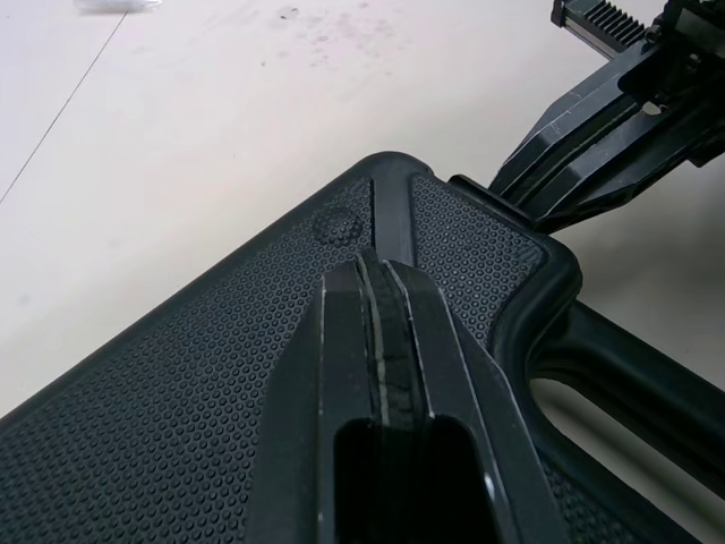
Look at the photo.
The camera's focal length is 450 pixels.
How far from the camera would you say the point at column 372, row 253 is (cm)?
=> ~9.7 centimetres
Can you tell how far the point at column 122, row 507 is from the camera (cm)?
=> ~8.4 centimetres
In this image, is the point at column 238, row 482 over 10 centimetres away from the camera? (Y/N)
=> N
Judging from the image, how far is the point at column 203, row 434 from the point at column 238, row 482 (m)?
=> ~0.013 metres
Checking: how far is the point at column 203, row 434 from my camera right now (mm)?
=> ~91 millimetres
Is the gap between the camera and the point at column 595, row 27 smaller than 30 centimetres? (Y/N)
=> Y
